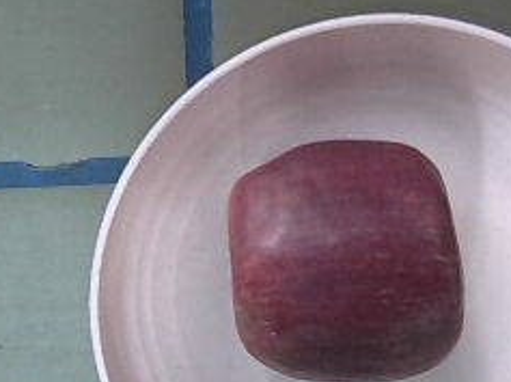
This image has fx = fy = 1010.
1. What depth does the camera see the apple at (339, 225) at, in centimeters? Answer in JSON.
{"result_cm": 28.1}
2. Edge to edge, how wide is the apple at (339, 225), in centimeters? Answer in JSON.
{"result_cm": 6.5}
